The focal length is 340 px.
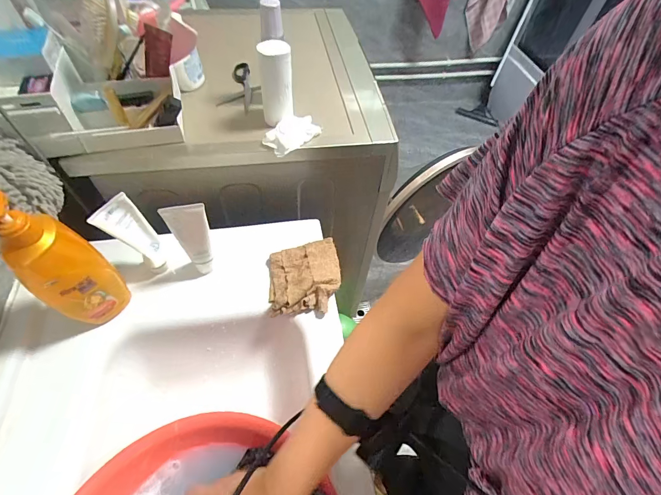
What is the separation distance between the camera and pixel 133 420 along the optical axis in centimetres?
54.6

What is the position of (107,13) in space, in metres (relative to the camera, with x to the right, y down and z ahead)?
(-0.310, -0.325, 0.479)

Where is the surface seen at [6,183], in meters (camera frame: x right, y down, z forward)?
(-0.434, -0.086, 0.461)

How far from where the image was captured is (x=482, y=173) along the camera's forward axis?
0.820ft

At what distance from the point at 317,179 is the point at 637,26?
0.573 metres

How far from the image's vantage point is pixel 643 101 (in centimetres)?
15.8

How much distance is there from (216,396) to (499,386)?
501 mm

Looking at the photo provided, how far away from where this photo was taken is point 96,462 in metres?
0.504

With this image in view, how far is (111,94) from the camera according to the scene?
1.795ft

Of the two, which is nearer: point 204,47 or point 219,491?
point 219,491

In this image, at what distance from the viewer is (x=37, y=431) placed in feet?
1.564

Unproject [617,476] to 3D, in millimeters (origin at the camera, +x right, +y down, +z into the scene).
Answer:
(159, 127, 191)

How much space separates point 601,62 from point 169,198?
0.663 m

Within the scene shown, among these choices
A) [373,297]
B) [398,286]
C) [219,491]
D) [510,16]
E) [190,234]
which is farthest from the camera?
[510,16]

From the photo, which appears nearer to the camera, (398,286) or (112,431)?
(398,286)

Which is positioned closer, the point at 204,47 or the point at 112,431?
the point at 112,431

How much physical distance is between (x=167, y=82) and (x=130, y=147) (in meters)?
0.126

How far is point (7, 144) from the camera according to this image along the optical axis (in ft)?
1.628

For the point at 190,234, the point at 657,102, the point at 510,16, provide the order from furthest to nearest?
the point at 510,16 > the point at 190,234 > the point at 657,102

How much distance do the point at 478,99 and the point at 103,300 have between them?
2.121 metres

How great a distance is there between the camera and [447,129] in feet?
6.618

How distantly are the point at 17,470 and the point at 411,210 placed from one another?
107.7 cm

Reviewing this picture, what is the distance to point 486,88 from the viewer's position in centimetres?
197.6
